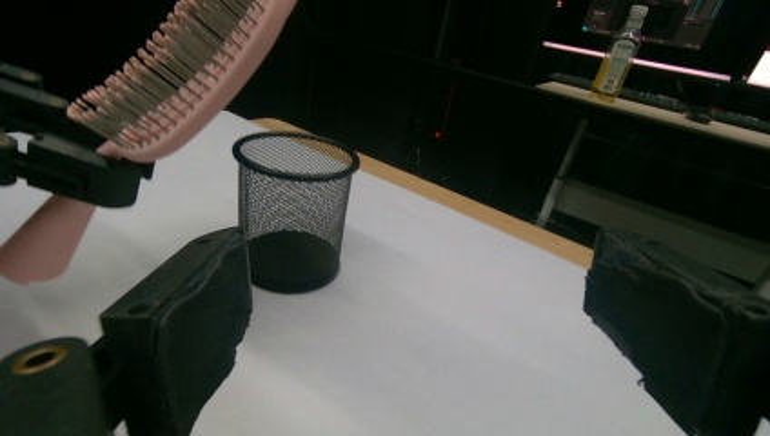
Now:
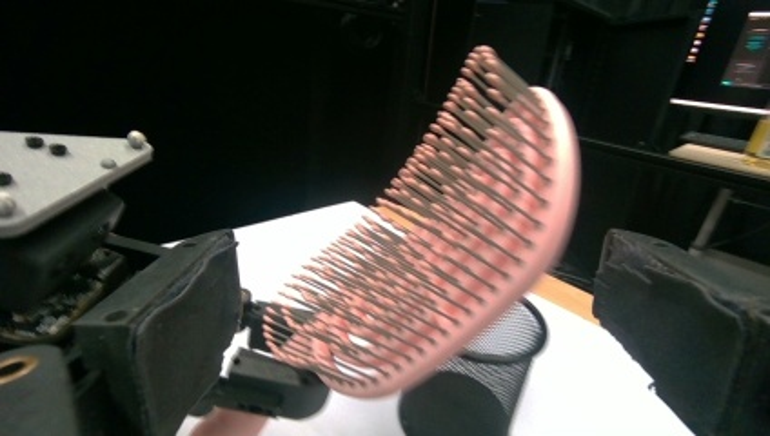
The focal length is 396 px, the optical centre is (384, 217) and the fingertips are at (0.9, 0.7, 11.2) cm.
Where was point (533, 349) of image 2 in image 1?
[344, 171]
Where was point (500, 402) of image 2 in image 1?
[329, 242]
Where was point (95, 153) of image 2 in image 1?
out of view
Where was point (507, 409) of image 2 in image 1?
[336, 244]
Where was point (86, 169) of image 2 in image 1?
out of view
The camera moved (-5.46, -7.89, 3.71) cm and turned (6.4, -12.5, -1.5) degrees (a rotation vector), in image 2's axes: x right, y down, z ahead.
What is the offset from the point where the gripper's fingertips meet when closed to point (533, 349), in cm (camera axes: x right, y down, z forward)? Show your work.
Match in image 1: (344, 171)
Lens distortion: small
With the camera's turn undone = (344, 171) rotated by (-6.4, 12.5, 1.5) degrees = (431, 216)
Disparity in y = 216 - 349 = -133 px
Pixels from centre = 216 - 217 = -1 px
Depth = (focal length * move down - pixels from centre * move ahead) / disparity = (396 * (-7.89) - (-1) * 3.71) / (-133) = (-3124.44 - (-3.71)) / (-133) = -3120.73 / (-133) = 23.5 cm
Right of the camera = (x - centre x) * depth / focal length = (533 - 384) * 23.5 / 396 = 8.8 cm
Down from the camera = (y - centre y) * depth / focal length = (349 - 217) * 23.5 / 396 = 7.8 cm
From the fingertips = (right, down, depth) - fingertips = (8.8, 7.8, 23.5) - (0.9, 0.7, 11.2) = (7.9, 7.1, 12.3) cm
Between the fingers? no
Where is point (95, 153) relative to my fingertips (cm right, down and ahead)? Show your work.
Match in image 1: out of view, so can't triangulate
Depth by eye ≈ 13.1 cm
Right of the camera = (x - centre x) * depth / focal length = (95 - 384) * 13.1 / 396 = -9.6 cm
Down from the camera = (y - centre y) * depth / focal length = (153 - 217) * 13.1 / 396 = -2.1 cm
From the fingertips = (right, down, depth) - fingertips = (-9.6, -2.1, 13.1) - (0.9, 0.7, 11.2) = (-10.5, -2.8, 1.9) cm
Between the fingers? no
